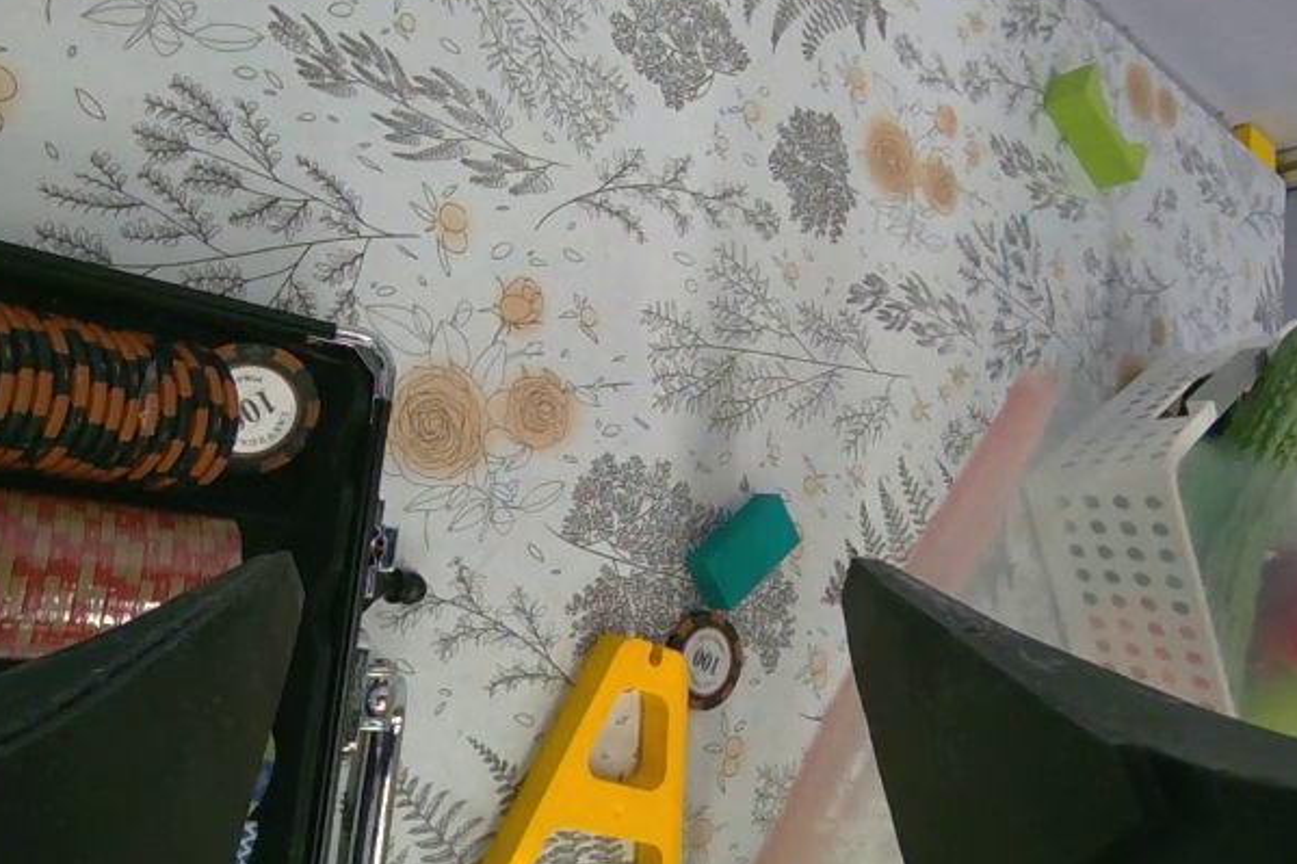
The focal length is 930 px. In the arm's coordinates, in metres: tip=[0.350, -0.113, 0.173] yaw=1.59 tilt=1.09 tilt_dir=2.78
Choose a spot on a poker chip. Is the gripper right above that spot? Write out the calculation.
Poker chip: pixel (706, 642)
Where the gripper would land: (262, 564)
Offset right in the image ≈ 0.178 m
Offset up in the image ≈ -0.033 m
Image right, in the arm's axes = (cos(yaw), sin(yaw)) = (cos(1.59), sin(1.59)) = (-0.019, 1.000)
Image up, in the arm's axes = (-sin(yaw), cos(yaw)) = (-1.000, -0.019)
Move = offset right · image right + offset up · image up = 0.178 · (-0.019, 1.000) + (-0.033) · (-1.000, -0.019) = (0.030, 0.179) m
Goal = tip + move = (0.350, -0.113) + (0.030, 0.179) = (0.380, 0.066) m
Distance to move = √(0.030² + 0.179²) = 0.181 m
Lined up (within 0.02 m)? 0.181 ≥ 0.02, so no
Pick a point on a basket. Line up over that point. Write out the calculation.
Basket: pixel (1107, 516)
Where the gripper would land: (262, 564)
Offset right in the image ≈ 0.416 m
Offset up in the image ≈ 0.021 m
Image right, in the arm's axes = (cos(yaw), sin(yaw)) = (cos(1.59), sin(1.59)) = (-0.019, 1.000)
Image up, in the arm's axes = (-sin(yaw), cos(yaw)) = (-1.000, -0.019)
Move = offset right · image right + offset up · image up = 0.416 · (-0.019, 1.000) + 0.021 · (-1.000, -0.019) = (-0.029, 0.416) m
Goal = tip + move = (0.350, -0.113) + (-0.029, 0.416) = (0.321, 0.303) m
Distance to move = √((-0.029)² + 0.416²) = 0.417 m
Lined up already (within 0.02 m)? 0.417 ≥ 0.02, so no
